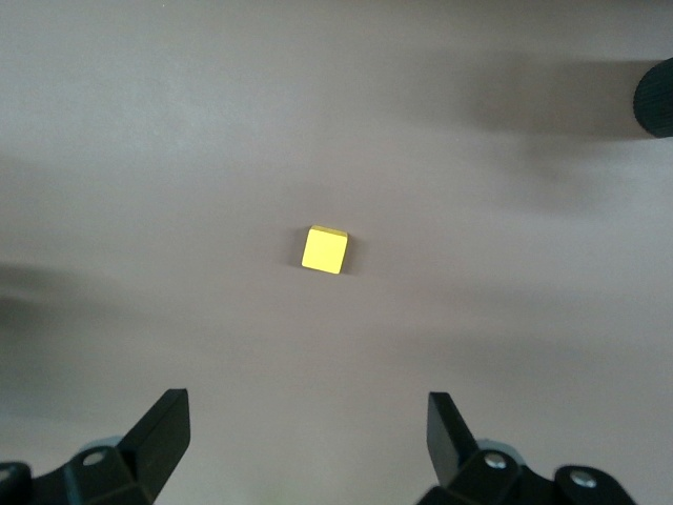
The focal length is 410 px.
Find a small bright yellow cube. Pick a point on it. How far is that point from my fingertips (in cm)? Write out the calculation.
Where the fingertips would meet: at (312, 402), depth ≈ 16.4 cm
Small bright yellow cube: at (326, 242), depth ≈ 51.7 cm
Forward = object depth − fingertip depth = 51.7 − 16.4 = 35.3 cm
Right of the fingertips ≈ -0.5 cm
Down from the fingertips ≈ -7.5 cm
Total distance = √(forward² + right² + down²) = √(35.3² + (-0.5)² + (-7.5)²) = 36.1 cm
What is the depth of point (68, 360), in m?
0.610
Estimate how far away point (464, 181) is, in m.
0.544
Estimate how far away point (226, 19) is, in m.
0.517
